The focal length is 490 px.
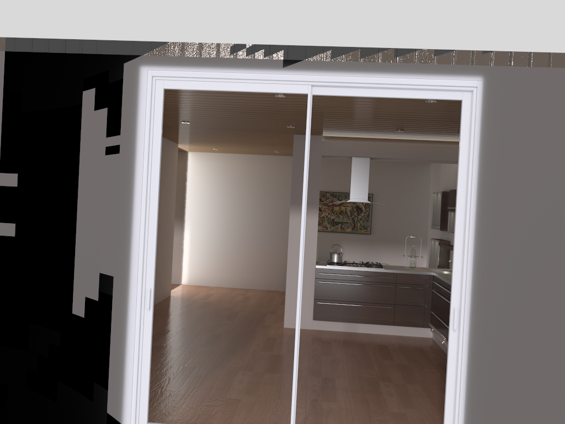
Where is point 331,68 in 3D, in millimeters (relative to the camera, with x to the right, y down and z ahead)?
(338, -980, 3349)

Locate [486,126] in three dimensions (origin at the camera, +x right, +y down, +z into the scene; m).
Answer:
(1.36, -0.57, 3.27)

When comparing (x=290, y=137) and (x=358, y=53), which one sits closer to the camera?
(x=358, y=53)

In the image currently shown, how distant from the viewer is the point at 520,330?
10.7ft

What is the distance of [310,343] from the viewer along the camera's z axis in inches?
241

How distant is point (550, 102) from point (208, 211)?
24.5ft

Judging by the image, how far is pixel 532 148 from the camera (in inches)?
128

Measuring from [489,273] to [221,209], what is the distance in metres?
7.11

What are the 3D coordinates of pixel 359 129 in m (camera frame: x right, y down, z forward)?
(0.96, -1.03, 6.11)

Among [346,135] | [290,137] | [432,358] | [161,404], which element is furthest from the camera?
[290,137]

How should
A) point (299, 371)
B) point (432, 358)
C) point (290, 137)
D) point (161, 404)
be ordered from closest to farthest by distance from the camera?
1. point (161, 404)
2. point (299, 371)
3. point (432, 358)
4. point (290, 137)

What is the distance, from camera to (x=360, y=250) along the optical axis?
31.7 feet

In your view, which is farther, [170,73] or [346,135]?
[346,135]

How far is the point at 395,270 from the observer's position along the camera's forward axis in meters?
6.65

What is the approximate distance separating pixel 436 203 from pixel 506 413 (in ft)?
15.7

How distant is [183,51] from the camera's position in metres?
3.42

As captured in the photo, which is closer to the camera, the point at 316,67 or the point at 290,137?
the point at 316,67

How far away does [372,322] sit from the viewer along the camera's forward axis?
6.68 metres

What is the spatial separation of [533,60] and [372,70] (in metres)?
1.06

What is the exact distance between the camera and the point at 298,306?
11.2ft

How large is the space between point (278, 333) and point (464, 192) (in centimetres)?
386

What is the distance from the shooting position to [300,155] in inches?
268

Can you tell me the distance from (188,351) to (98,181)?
8.98 ft
